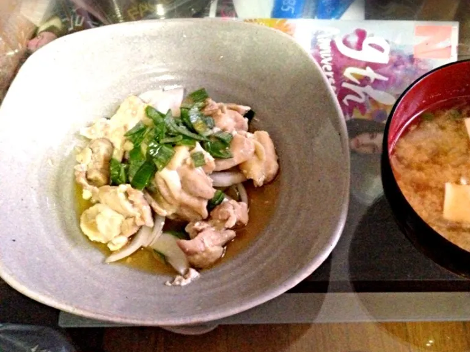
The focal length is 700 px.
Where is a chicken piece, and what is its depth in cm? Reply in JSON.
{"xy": [182, 188], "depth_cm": 36.2}
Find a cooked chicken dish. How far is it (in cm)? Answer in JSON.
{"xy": [172, 177], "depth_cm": 36.0}
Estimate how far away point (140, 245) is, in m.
0.364
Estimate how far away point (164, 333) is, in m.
0.339
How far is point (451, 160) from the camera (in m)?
0.331
